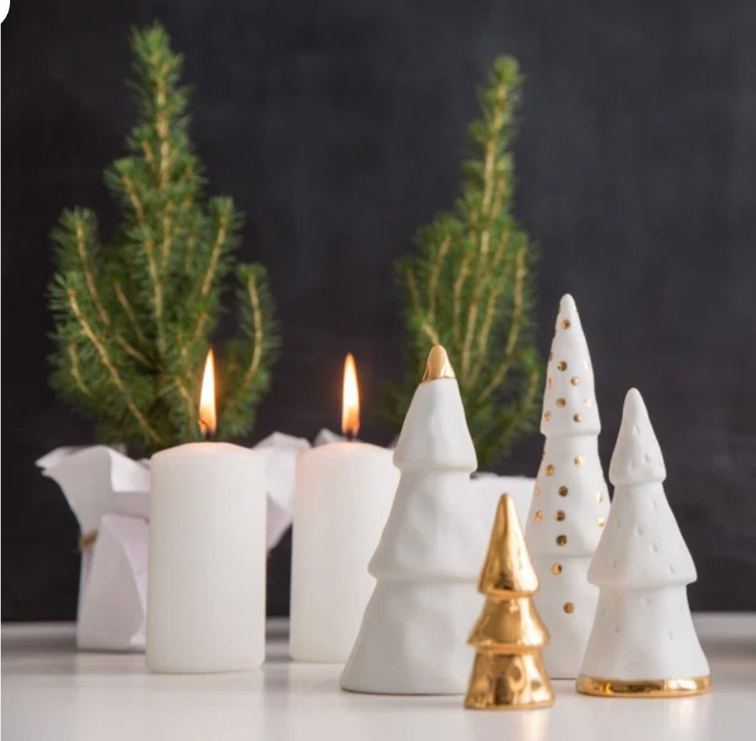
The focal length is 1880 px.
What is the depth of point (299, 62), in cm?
139.0
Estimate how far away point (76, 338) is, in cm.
116.0
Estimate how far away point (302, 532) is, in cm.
103.3
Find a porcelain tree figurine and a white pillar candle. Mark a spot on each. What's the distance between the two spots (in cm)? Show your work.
Porcelain tree figurine: at (568, 497), depth ≈ 95.5 cm
White pillar candle: at (205, 560), depth ≈ 97.8 cm
Gap across the image ≈ 18.9 cm
Depth gap = 97.8 - 95.5 = 2.3 cm
Straight-line distance = sqrt(gap across the image^2 + depth gap^2) = sqrt(18.9^2 + 2.3^2) = 19.0 cm
